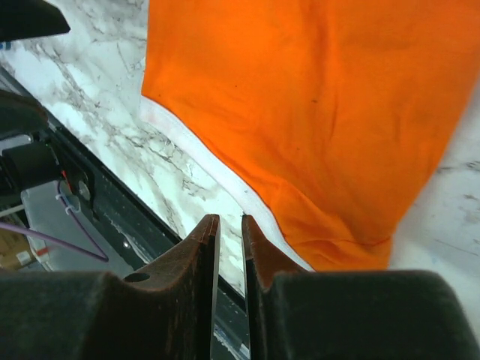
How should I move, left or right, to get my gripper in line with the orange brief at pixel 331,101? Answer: right
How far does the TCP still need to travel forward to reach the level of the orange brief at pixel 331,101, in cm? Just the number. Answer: 3.6
